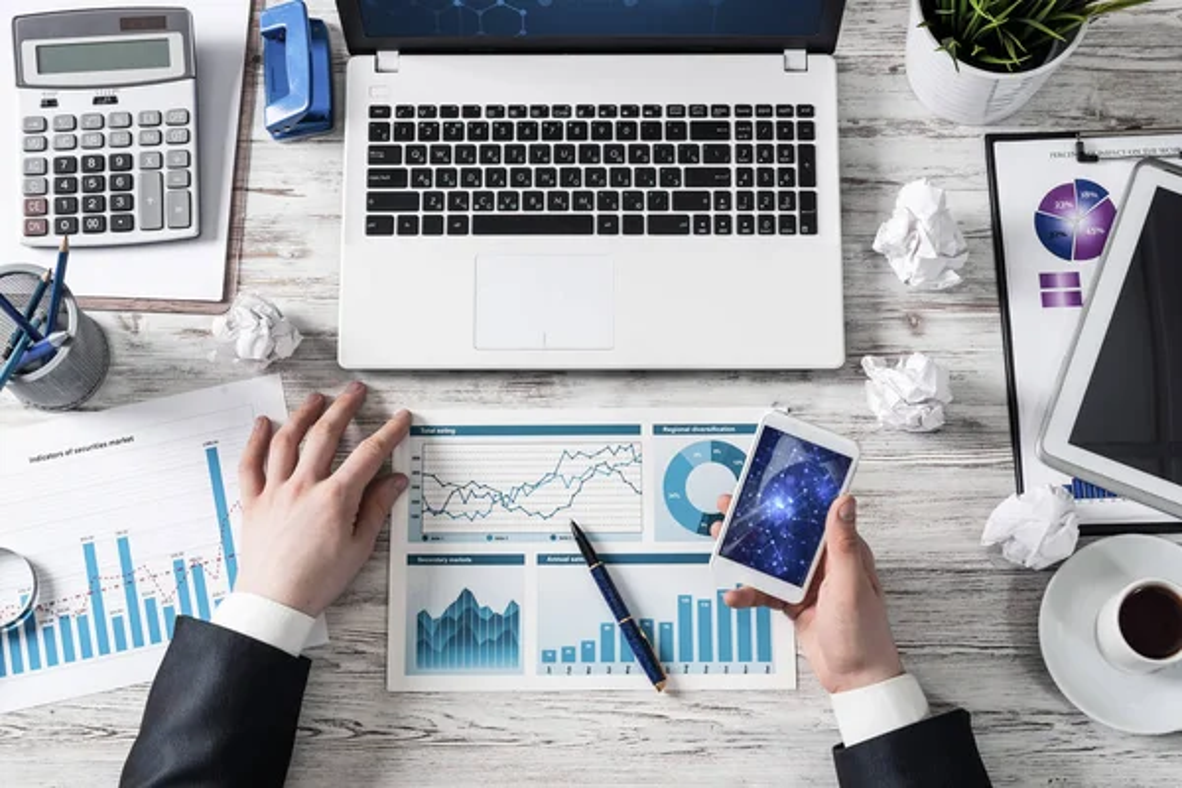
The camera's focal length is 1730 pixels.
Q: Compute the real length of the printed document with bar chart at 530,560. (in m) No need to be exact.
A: 0.3 metres
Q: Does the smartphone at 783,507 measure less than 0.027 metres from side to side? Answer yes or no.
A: no
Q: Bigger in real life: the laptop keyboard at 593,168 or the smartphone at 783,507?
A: the laptop keyboard
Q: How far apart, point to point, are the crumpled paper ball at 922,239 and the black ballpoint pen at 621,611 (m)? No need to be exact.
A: 0.3 metres
